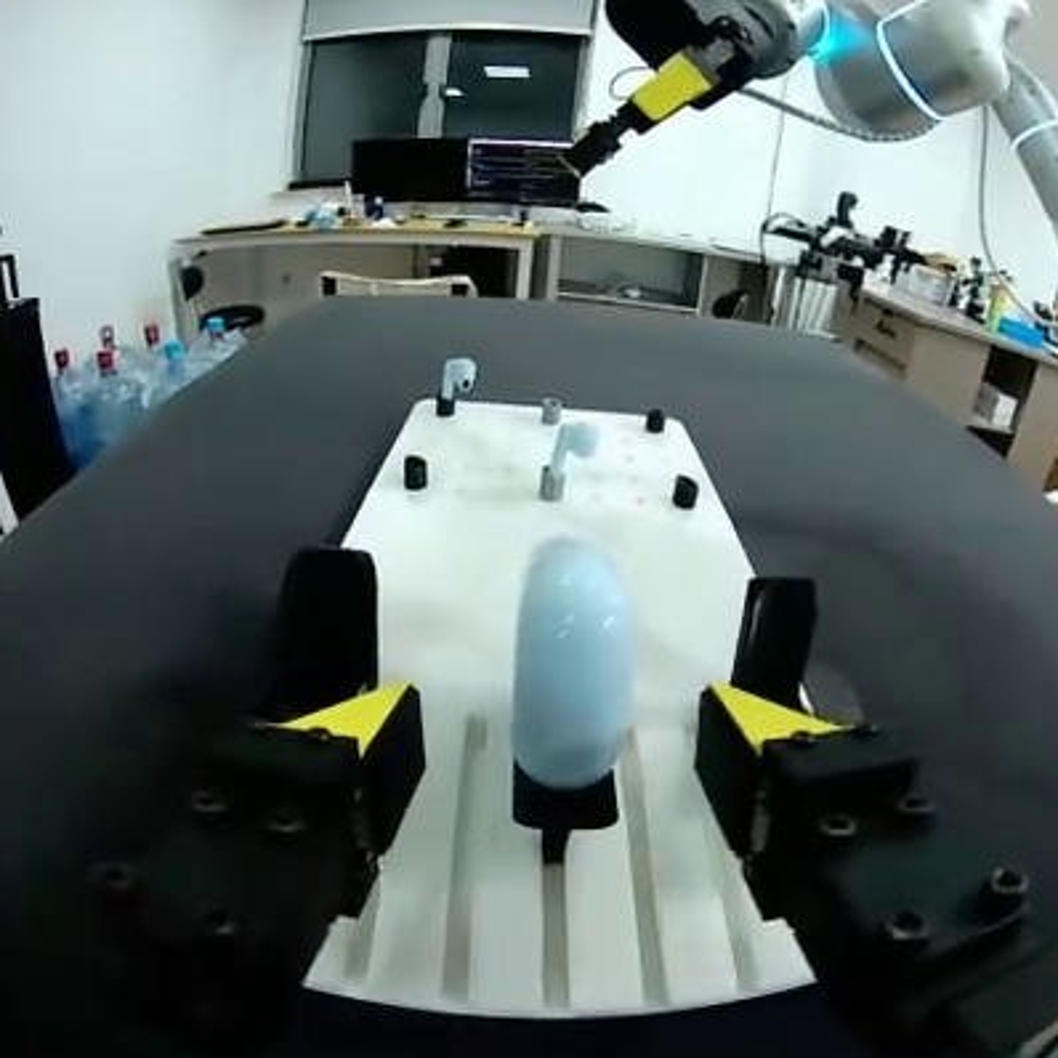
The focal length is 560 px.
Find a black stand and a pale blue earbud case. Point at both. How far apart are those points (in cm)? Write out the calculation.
Black stand: at (567, 804), depth ≈ 9.6 cm
Pale blue earbud case: at (572, 641), depth ≈ 9.7 cm
Difference in the image plane ≈ 3.4 cm
Depth difference = 9.7 - 9.6 = 0.1 cm
Straight-line distance = √(difference in the image plane² + depth difference²) = √(3.4² + 0.1²) = 3.4 cm
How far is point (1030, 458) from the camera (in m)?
1.661
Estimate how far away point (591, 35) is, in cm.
213.2
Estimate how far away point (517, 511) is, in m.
0.233
